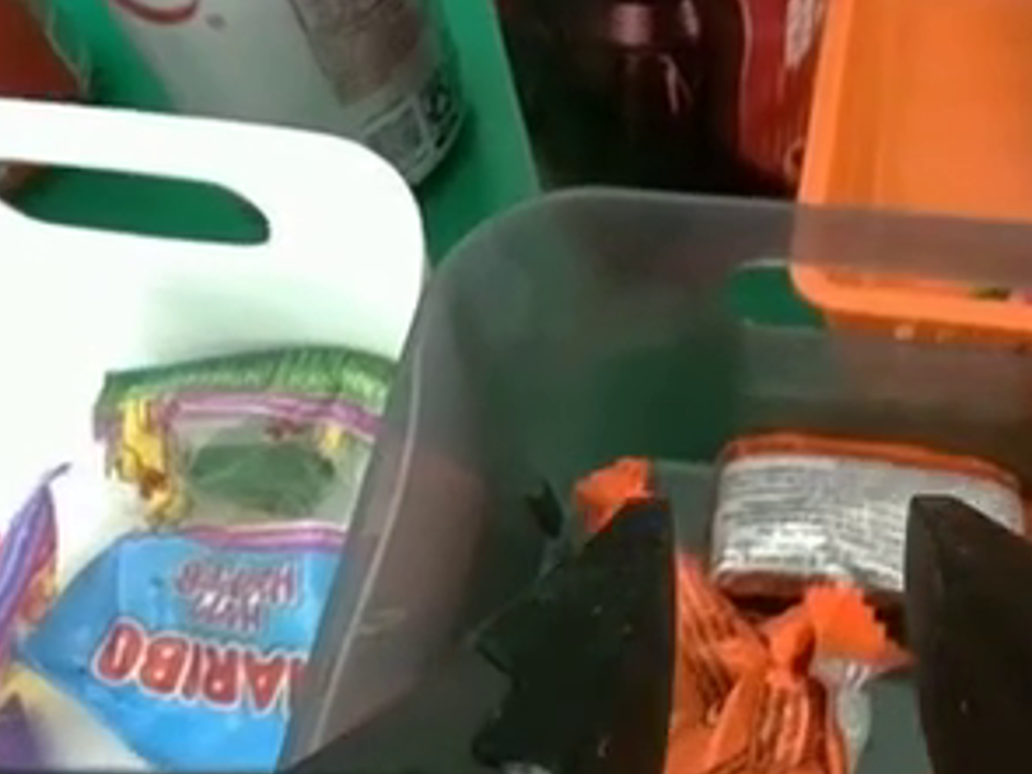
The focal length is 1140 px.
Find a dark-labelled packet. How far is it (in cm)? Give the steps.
Position in the image: (239, 432)
Opposite edges: (244, 355), (244, 523)
Span in pixels = 523 - 355 = 168 px
Real span: about 3.4 cm
Distance = focal length * real span / span in pixels = 1140 * 3.4 / 168 = 23.1 cm
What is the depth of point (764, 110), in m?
0.218
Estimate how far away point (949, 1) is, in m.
0.290
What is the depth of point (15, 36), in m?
0.261
